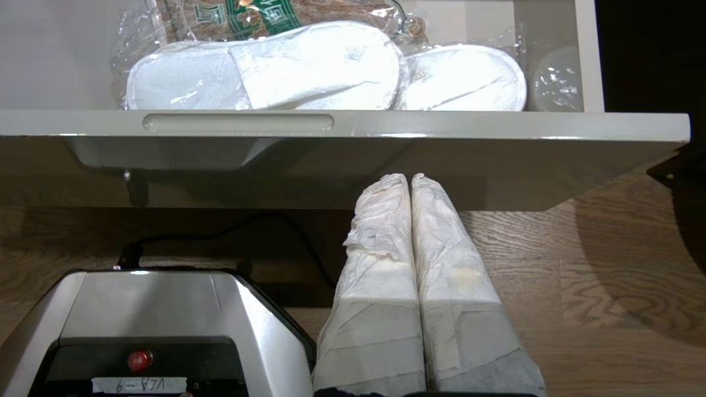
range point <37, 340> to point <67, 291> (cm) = 7.4
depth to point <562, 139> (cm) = 26.9
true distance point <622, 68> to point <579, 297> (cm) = 49.8
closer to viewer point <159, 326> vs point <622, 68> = point <159, 326>
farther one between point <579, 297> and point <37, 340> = point <579, 297>
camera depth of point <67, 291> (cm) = 60.5
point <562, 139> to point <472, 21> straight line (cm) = 29.2
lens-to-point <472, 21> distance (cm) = 50.5
